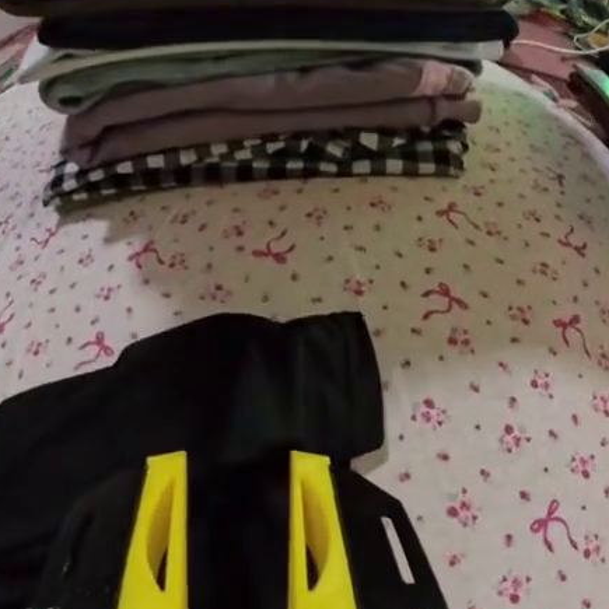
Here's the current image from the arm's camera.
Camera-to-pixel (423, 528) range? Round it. roughly 0.18 m
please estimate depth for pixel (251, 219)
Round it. roughly 0.32 m
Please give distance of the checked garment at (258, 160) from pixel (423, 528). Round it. roughly 0.30 m
